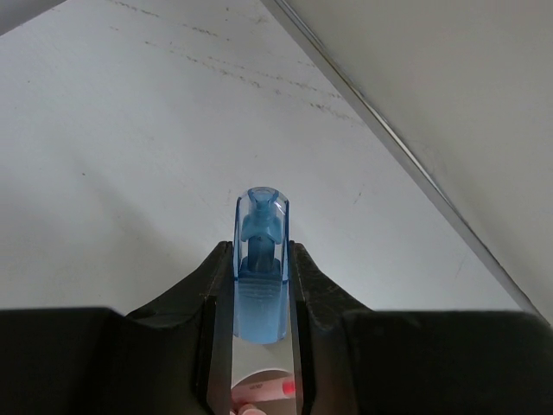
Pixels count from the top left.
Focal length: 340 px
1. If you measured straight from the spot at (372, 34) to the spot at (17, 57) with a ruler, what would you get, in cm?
Approximately 29.7 cm.
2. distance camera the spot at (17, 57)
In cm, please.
Approximately 25.2 cm.
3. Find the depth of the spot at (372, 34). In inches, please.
Approximately 12.5 in.
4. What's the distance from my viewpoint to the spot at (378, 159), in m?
Approximately 0.356 m.
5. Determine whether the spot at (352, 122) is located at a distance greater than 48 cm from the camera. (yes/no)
No.
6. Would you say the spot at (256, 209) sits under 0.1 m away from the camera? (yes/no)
No.
